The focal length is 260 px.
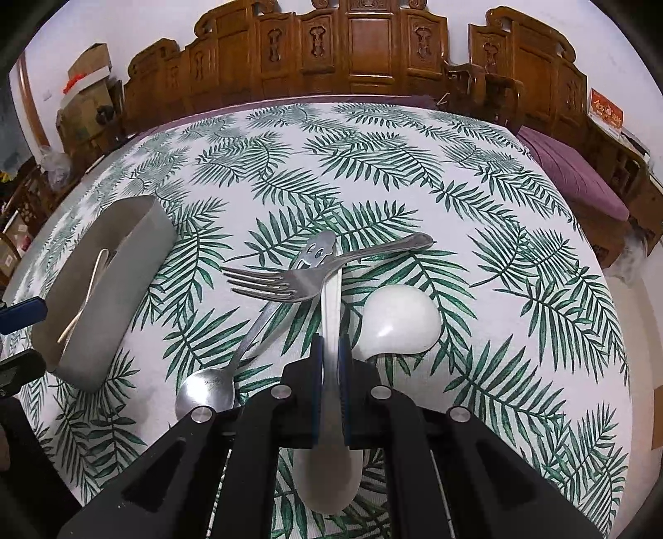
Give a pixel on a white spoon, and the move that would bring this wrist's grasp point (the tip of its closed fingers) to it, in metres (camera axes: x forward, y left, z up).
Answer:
(325, 477), offset (-0.038, 0.003, -0.053)

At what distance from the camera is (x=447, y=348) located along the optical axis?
0.156 metres

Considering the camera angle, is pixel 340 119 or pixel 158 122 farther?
pixel 158 122

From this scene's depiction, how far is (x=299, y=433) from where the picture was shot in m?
0.064

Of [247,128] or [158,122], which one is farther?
[158,122]

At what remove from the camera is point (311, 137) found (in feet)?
1.202

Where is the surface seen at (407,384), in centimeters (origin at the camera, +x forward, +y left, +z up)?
(14.5, -4.9, -6.5)

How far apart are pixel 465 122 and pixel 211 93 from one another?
1339 mm

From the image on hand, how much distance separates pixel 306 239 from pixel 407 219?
9.8 cm

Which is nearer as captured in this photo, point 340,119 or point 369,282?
point 369,282

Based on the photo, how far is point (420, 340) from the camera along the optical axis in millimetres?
146

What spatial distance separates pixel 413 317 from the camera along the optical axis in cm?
15.0

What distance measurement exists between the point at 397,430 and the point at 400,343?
8.8 cm

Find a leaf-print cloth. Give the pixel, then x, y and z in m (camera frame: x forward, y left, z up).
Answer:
(518, 290), at (0.175, -0.162, -0.010)

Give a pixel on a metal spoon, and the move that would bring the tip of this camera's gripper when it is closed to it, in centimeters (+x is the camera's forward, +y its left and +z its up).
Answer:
[205, 394], offset (1.0, 8.1, -3.8)

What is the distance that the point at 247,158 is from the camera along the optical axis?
339 mm

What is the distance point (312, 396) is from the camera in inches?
3.11

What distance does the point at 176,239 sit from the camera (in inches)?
9.53

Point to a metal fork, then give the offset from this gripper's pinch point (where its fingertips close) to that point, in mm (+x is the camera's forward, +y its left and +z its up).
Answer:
(290,284), offset (22, 25, 34)

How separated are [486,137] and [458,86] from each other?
42.0 centimetres

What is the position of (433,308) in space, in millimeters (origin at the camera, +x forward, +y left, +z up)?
(156, -67, -18)
